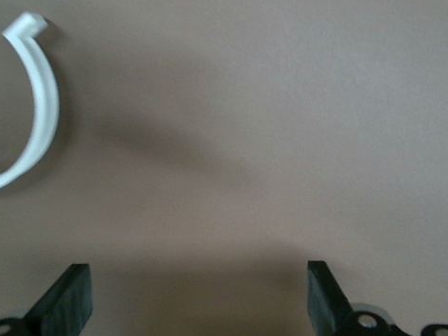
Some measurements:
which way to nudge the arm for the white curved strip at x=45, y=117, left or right Left.
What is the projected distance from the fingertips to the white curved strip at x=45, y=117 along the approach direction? 0.135 metres.
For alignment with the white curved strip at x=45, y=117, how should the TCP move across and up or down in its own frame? Left 0.133 metres / up 0.062 metres.
